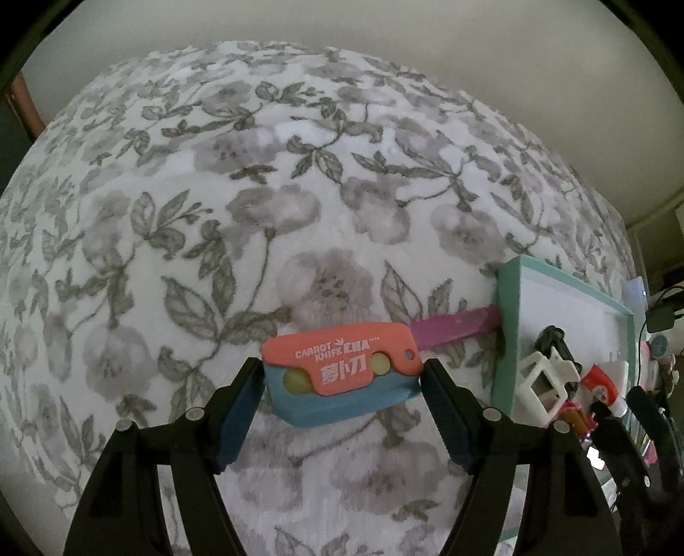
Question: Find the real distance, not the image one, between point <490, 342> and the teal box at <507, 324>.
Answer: 21 millimeters

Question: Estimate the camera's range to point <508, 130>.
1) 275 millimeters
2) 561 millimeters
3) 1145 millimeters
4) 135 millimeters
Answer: 1)

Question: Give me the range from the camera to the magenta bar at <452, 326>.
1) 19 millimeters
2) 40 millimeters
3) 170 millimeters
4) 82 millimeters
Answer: 3)

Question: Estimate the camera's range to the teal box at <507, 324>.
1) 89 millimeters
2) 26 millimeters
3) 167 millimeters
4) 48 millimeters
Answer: 3)

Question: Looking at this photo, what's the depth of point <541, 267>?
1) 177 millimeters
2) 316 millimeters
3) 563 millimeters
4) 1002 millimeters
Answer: 1)

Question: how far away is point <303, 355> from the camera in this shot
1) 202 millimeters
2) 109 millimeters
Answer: 2)

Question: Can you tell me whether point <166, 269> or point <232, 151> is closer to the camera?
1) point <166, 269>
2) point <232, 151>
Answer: 1)

